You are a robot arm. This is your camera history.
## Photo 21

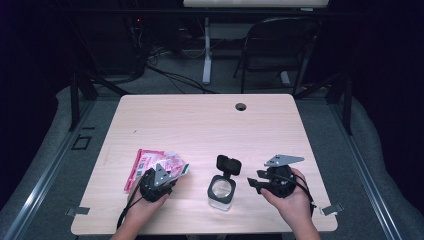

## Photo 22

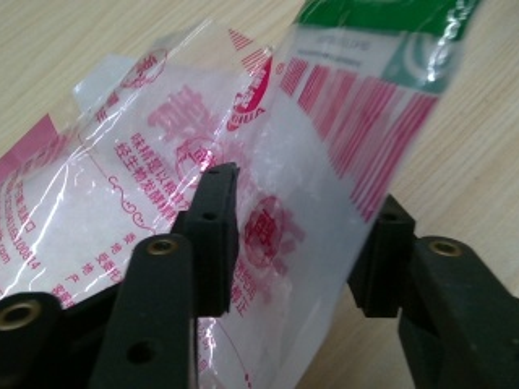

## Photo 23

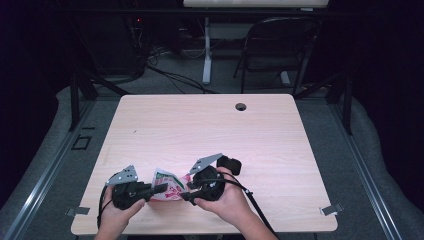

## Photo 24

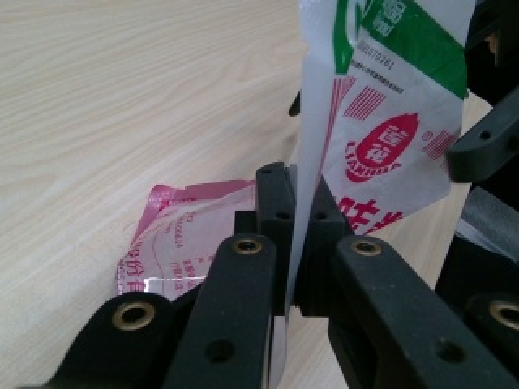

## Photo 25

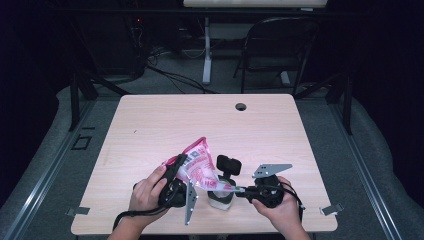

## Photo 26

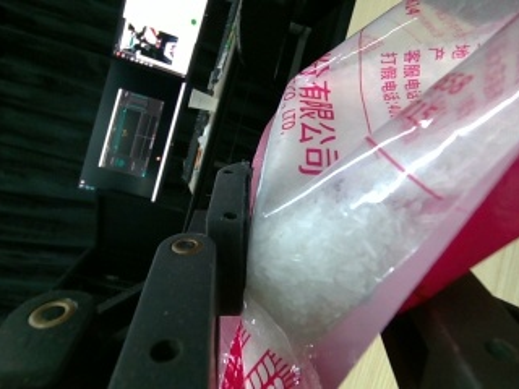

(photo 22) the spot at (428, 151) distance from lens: 5 inches
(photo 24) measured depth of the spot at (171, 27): 15 inches
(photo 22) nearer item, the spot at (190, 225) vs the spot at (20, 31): The spot at (190, 225)
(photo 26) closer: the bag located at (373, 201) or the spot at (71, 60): The bag located at (373, 201)
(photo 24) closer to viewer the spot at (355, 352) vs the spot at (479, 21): The spot at (355, 352)
